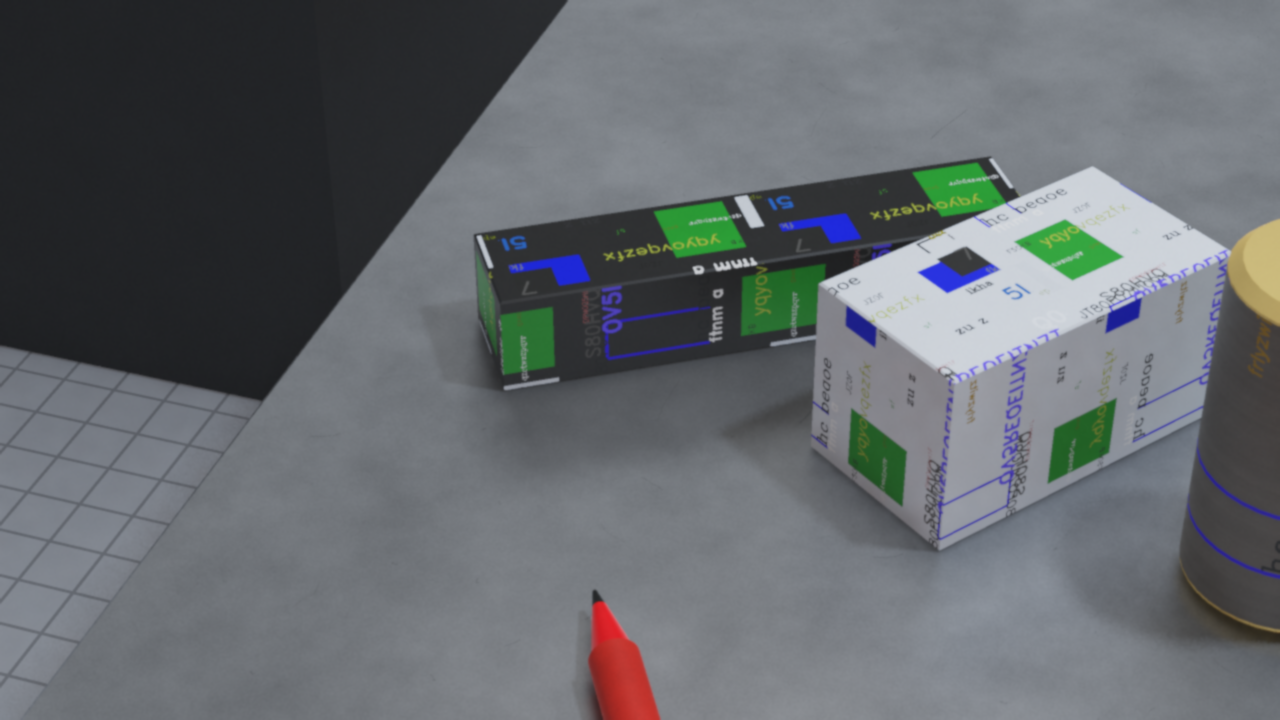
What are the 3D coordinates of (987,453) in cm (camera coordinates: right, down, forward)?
(11.3, 3.1, 78.5)

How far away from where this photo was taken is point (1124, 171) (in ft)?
3.233

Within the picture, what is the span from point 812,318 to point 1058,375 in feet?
0.410

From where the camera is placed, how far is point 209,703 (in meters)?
0.742

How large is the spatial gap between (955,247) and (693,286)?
0.330 ft

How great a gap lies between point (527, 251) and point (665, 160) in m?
0.141

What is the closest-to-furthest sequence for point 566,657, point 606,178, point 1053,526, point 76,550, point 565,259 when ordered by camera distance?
point 566,657, point 1053,526, point 565,259, point 606,178, point 76,550

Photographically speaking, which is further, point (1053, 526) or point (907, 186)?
point (907, 186)

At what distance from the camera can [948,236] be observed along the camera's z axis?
0.820m

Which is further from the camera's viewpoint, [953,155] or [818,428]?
[953,155]

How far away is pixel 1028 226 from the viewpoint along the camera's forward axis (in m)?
0.825

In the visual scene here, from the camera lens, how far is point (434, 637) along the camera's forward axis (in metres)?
0.765

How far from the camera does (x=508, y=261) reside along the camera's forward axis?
86.6 centimetres

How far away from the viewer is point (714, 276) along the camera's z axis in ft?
2.831

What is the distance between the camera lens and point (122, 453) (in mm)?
1886

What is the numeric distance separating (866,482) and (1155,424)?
0.347 feet

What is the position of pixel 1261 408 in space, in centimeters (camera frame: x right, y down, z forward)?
(18.5, 1.4, 71.7)

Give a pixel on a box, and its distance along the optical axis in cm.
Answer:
[702, 269], 86.1 cm
